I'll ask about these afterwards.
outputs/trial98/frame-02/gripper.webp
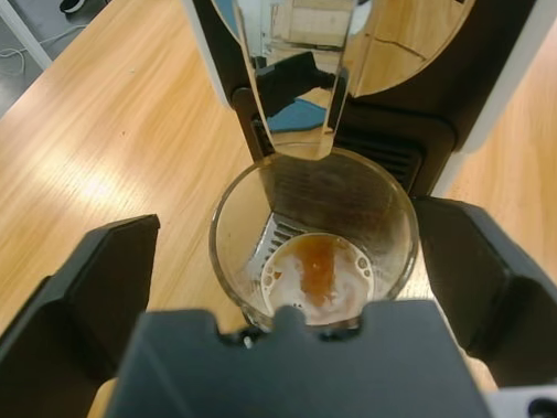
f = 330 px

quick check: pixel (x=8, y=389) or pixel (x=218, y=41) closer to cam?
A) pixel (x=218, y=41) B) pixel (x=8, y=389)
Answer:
B)
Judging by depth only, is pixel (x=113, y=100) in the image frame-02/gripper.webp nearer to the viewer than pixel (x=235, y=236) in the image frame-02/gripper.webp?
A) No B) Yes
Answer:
A)
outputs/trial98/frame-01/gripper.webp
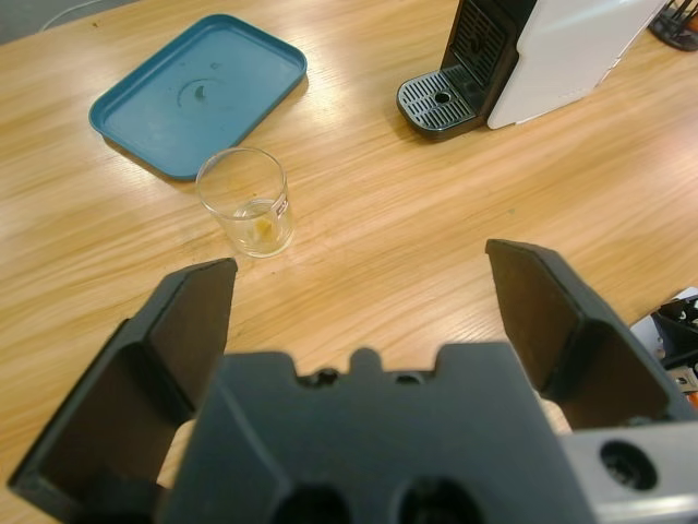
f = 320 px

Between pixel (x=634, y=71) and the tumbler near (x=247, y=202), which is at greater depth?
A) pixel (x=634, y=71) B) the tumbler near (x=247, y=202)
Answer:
A)
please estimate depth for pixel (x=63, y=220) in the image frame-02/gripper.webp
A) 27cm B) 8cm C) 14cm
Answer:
A)
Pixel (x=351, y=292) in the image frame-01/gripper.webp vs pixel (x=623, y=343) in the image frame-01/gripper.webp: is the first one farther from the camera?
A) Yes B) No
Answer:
A)
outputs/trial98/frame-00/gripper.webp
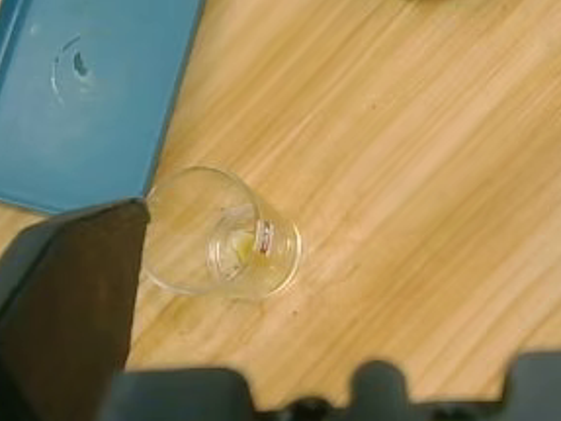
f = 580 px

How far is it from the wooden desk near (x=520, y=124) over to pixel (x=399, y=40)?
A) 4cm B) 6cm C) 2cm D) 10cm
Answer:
D)
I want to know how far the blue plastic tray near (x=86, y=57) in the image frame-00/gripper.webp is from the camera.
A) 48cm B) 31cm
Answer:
A)
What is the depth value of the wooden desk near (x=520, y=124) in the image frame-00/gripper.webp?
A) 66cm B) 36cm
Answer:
B)
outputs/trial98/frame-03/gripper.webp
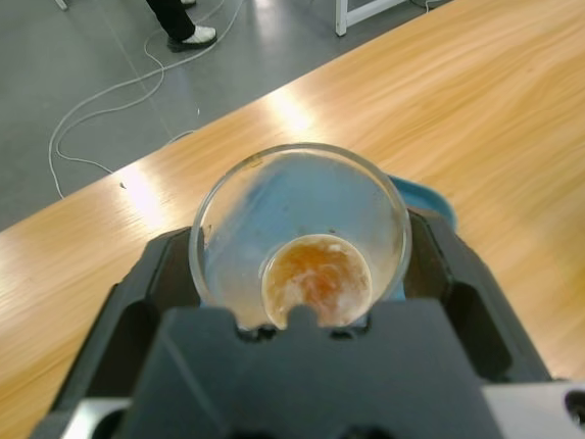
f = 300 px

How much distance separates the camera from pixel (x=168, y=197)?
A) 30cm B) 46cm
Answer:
A)
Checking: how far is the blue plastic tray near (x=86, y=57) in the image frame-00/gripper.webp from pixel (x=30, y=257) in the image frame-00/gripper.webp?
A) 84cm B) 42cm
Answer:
B)
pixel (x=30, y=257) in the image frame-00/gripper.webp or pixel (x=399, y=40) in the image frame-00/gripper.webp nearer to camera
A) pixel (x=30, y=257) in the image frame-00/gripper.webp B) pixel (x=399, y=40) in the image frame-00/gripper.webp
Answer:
A)
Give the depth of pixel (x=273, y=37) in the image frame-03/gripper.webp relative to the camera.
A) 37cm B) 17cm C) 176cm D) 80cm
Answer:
C)
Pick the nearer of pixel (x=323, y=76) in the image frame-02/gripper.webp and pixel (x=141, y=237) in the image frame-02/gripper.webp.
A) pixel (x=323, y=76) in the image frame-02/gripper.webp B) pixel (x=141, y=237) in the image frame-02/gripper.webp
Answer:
A)
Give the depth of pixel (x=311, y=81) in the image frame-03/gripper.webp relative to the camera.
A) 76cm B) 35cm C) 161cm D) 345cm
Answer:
B)
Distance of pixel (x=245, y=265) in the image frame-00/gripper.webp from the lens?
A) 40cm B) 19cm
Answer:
A)
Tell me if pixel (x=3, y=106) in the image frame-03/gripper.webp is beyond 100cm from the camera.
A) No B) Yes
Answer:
B)
